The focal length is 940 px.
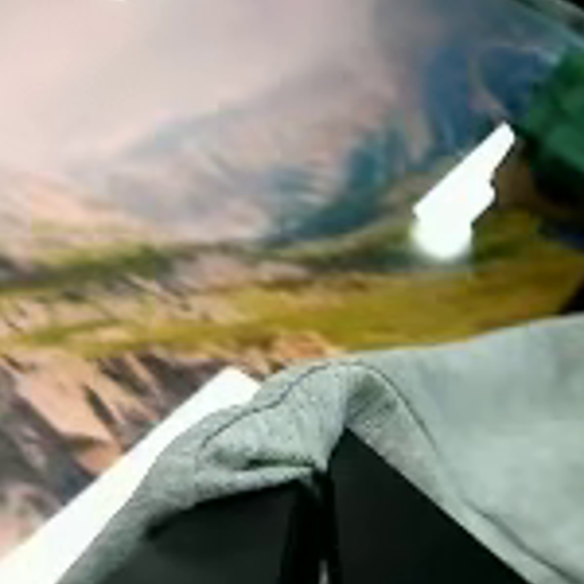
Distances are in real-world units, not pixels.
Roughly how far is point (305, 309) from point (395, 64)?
1.218 feet

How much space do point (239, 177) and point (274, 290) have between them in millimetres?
140

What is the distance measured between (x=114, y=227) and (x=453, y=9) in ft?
1.776

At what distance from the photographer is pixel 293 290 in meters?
0.842

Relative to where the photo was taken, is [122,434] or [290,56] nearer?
[122,434]

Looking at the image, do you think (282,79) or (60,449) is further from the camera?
(282,79)

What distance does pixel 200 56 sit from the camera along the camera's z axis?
101.5 cm

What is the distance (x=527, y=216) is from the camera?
3.068ft

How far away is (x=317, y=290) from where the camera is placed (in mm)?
847

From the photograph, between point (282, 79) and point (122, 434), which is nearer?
point (122, 434)

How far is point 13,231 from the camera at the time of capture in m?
0.828

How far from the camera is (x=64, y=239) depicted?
2.734ft

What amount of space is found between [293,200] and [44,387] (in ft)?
1.008

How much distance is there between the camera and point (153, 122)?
94.2 centimetres

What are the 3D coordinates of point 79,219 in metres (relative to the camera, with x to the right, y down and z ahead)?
(-0.191, -0.065, 0.850)

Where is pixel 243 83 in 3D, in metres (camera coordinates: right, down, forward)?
(-0.052, -0.221, 0.999)

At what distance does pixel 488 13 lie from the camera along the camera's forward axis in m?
1.147

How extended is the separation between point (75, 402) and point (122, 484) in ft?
0.260

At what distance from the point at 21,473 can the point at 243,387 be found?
18.6cm

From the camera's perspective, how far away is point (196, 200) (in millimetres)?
888

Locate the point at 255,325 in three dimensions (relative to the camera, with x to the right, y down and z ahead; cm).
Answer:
(-3.2, 2.9, 81.2)
